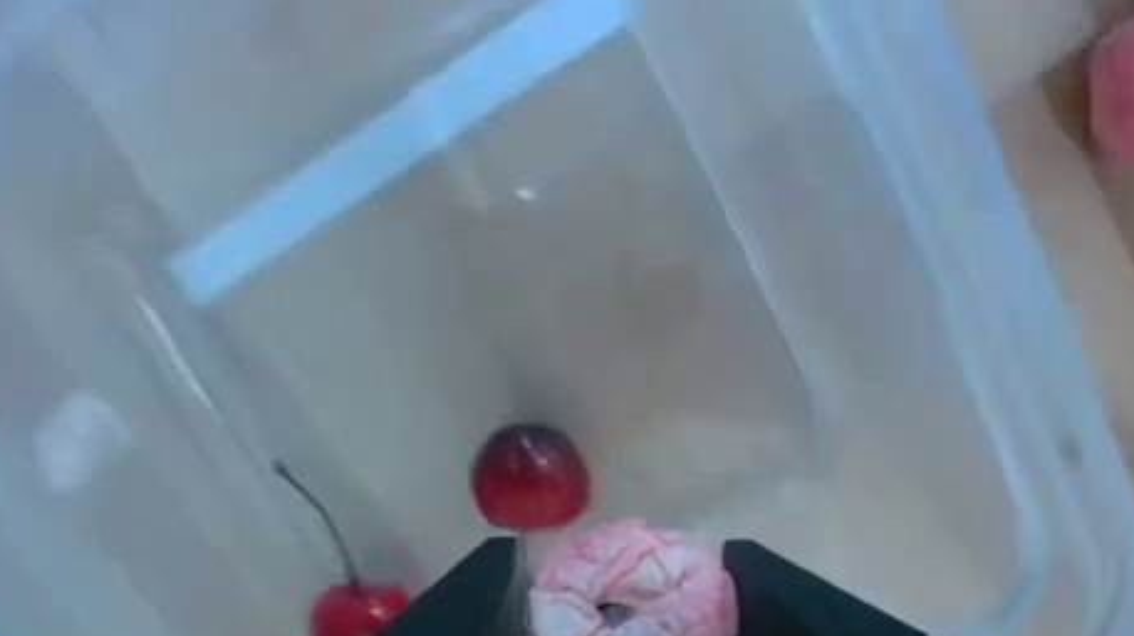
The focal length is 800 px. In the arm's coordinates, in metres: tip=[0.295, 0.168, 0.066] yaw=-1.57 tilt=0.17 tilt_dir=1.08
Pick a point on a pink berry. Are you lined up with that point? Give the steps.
Pink berry: at (630, 622)
Spot straight below the gripper: (644, 577)
Offset right in the image ≈ -0.001 m
Offset up in the image ≈ 0.002 m
Image right, in the arm's axes = (cos(yaw), sin(yaw)) = (cos(-1.57), sin(-1.57)) = (0.001, -1.000)
Image up, in the arm's axes = (-sin(yaw), cos(yaw)) = (1.000, 0.001)
Move = offset right · image right + offset up · image up = -0.001 · (0.001, -1.000) + 0.002 · (1.000, 0.001) = (0.002, 0.001) m
Target = tip + move = (0.295, 0.168) + (0.002, 0.001) = (0.297, 0.169) m
Length of the move = √(0.002² + 0.001²) = 0.002 m
Lined up (within 0.02 m)? 0.002 < 0.02, so yes
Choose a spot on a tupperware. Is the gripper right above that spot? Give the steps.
Tupperware: at (964, 365)
Spot straight below the gripper: (644, 577)
Offset right in the image ≈ 0.063 m
Offset up in the image ≈ 0.017 m
Image right, in the arm's axes = (cos(yaw), sin(yaw)) = (cos(-1.57), sin(-1.57)) = (0.001, -1.000)
Image up, in the arm's axes = (-sin(yaw), cos(yaw)) = (1.000, 0.001)
Move = offset right · image right + offset up · image up = 0.063 · (0.001, -1.000) + 0.017 · (1.000, 0.001) = (0.017, -0.063) m
Target = tip + move = (0.295, 0.168) + (0.017, -0.063) = (0.312, 0.105) m
Length of the move = √(0.017² + (-0.063)²) = 0.065 m
Lined up (within 0.02 m)? 0.065 ≥ 0.02, so no
